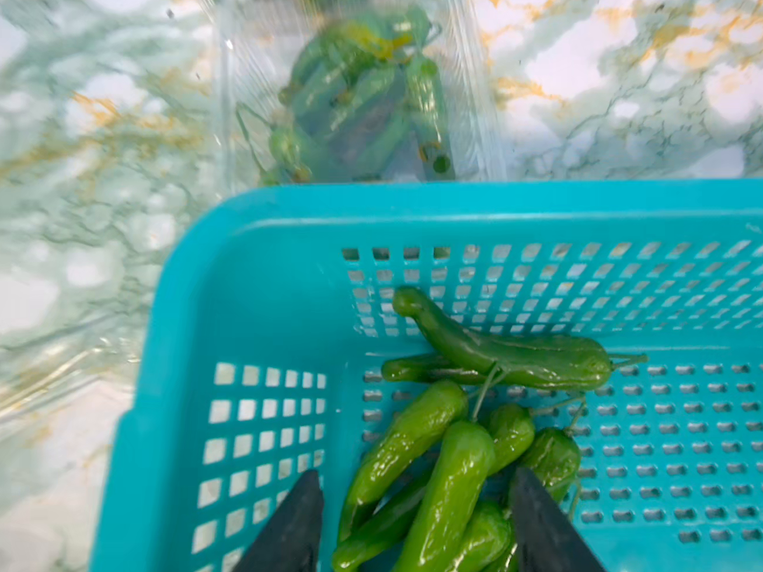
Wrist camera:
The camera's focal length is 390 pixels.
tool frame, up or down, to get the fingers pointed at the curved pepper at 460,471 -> The gripper should go down.
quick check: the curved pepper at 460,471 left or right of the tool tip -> right
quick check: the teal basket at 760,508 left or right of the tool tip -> right
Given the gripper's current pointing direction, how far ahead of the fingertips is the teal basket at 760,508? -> Approx. 58 mm.
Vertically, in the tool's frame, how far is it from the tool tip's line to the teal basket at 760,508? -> It's 92 mm down.
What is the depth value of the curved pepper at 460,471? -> Approximately 131 mm.
